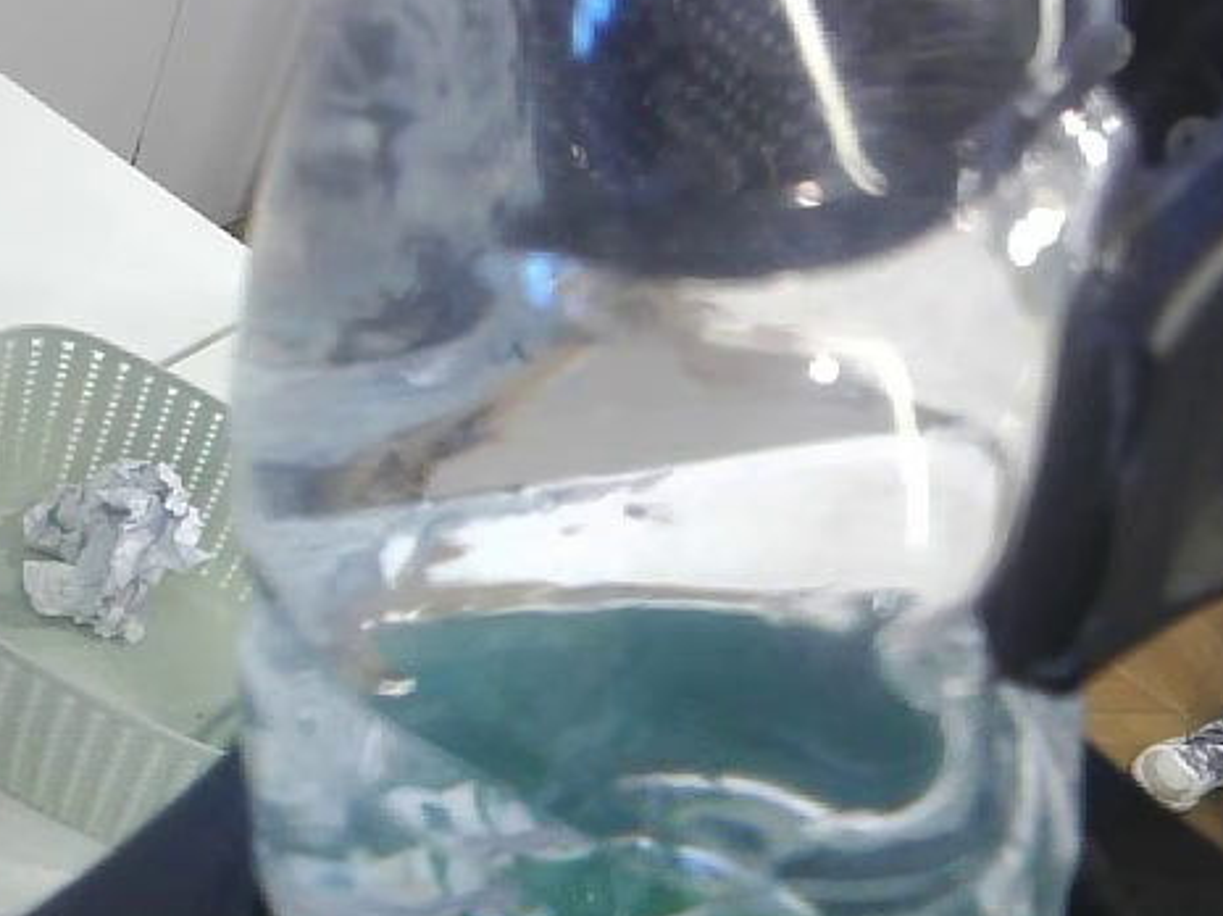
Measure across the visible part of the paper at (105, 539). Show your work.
Actual span ≈ 5.9 cm
Edge pixels: (73, 486), (143, 603)
Span in pixels = sqrt((143 - 73)^2 + (603 - 486)^2) = 136 px
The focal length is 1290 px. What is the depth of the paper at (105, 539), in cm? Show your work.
Distance = focal length * actual span / span in pixels = 1290 * 5.9 / 136 = 56.0 cm
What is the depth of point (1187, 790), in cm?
238.4
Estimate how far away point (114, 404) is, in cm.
56.7
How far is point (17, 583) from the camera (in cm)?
54.9
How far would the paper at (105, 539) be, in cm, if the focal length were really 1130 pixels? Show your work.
Distance = focal length * actual span / span in pixels = 1130 * 5.9 / 136 = 49.0 cm
